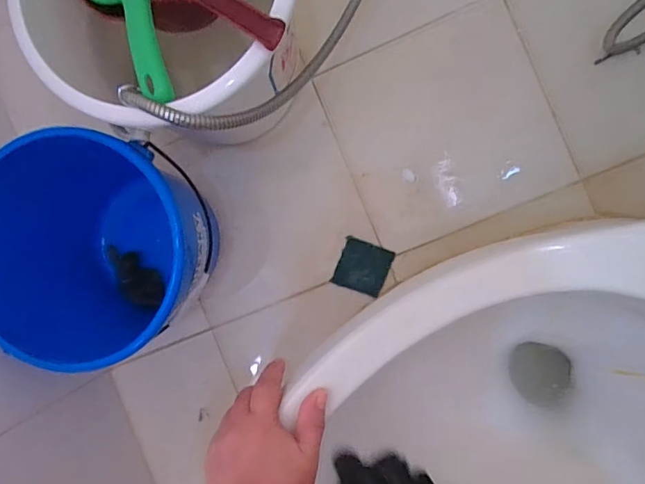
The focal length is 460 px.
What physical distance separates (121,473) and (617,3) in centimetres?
98.5

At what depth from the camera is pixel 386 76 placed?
2.234 ft

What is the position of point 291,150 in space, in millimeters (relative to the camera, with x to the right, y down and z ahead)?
(-49, -142, 705)

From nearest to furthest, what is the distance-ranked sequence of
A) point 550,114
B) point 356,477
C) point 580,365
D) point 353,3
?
point 356,477 → point 580,365 → point 353,3 → point 550,114

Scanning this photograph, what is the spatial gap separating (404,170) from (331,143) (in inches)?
4.69

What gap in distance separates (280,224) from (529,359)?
15.41 inches

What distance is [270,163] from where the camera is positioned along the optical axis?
71.0cm

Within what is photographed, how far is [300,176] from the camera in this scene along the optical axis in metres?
0.710

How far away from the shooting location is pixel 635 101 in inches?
26.59

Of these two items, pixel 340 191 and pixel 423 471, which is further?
pixel 340 191

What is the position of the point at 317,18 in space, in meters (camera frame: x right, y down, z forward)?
(-0.008, -0.357, 0.730)

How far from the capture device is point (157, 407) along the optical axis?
75.1 cm

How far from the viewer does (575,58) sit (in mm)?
681

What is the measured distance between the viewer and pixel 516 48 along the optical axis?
67.3 centimetres

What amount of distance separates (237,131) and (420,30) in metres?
0.300

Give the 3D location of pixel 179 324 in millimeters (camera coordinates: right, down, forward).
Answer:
(-230, 132, 719)

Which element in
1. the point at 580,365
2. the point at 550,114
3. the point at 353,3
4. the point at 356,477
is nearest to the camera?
the point at 356,477

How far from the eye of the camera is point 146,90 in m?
0.427

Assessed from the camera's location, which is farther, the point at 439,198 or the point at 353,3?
the point at 439,198

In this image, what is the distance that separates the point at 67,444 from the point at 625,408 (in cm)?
67.1

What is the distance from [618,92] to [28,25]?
2.476ft

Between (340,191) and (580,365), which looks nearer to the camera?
(580,365)

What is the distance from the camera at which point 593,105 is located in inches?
26.90
